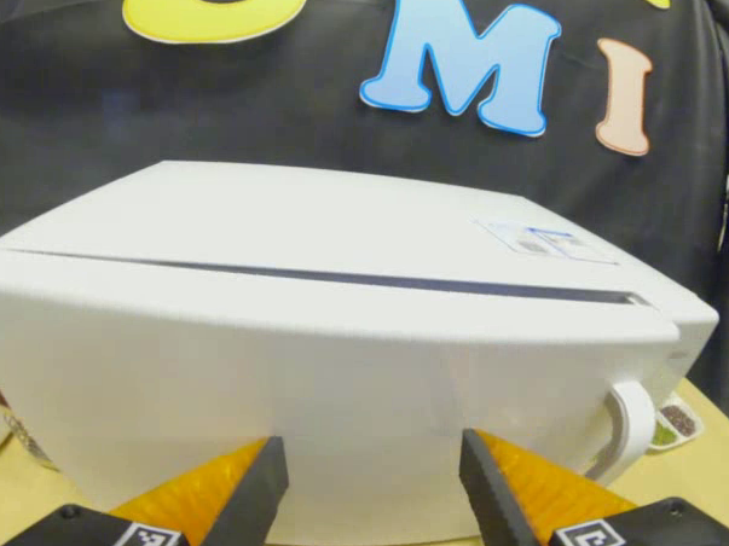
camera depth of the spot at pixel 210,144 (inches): 20
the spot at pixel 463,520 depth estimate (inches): 8
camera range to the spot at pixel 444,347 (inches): 5
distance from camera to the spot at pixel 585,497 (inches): 3
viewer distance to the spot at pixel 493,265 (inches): 7
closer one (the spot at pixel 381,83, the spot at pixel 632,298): spot at pixel 632,298
